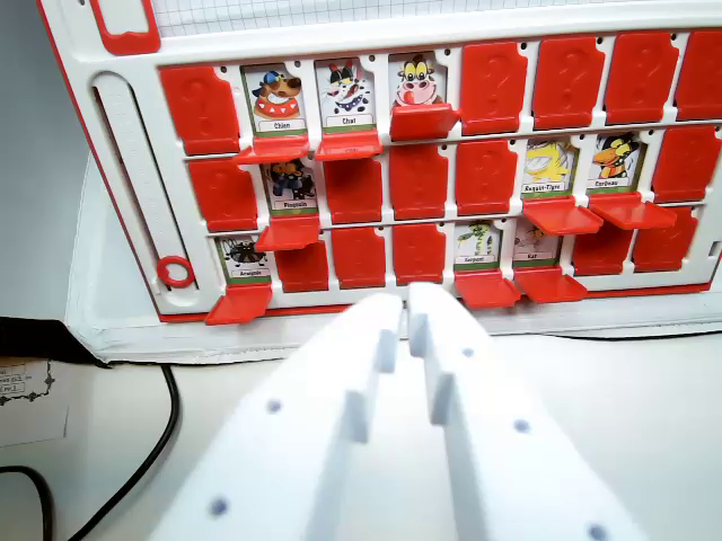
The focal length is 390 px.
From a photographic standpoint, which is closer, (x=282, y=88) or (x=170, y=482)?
(x=282, y=88)

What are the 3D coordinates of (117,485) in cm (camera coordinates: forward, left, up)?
(22.1, 13.8, -13.1)

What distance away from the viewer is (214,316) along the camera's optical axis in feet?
0.649

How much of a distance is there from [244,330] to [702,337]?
273 millimetres

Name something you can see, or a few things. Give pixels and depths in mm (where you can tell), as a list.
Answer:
- spider card [244, 259]: 220 mm
- red-and-white flap board [135, 225]: 201 mm
- desk [632, 428]: 216 mm
- black cable [173, 418]

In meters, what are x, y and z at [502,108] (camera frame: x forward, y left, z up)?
(0.175, -0.062, 0.066)

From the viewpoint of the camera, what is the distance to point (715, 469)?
20.6 cm

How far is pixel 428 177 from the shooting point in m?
0.190

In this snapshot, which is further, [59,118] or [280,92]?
[59,118]

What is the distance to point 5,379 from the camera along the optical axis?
0.794ft

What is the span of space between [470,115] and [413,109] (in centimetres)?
4.1

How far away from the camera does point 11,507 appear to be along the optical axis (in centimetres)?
21.7

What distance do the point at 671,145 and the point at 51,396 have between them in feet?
1.204

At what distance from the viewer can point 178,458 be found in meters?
0.226

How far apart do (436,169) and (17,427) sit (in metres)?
0.288

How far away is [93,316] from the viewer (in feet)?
0.794

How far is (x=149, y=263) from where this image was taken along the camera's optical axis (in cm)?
21.1

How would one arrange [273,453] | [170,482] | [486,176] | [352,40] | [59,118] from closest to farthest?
1. [273,453]
2. [352,40]
3. [486,176]
4. [170,482]
5. [59,118]
